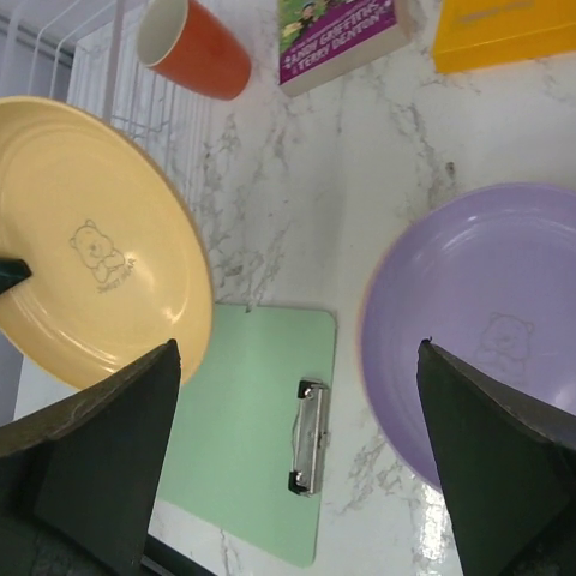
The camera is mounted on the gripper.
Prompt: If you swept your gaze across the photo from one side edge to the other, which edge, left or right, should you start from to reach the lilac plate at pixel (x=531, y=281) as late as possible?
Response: Left.

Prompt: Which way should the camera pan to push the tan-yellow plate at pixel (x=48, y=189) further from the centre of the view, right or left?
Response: Right.

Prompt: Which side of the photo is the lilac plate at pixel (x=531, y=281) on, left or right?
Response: Right.

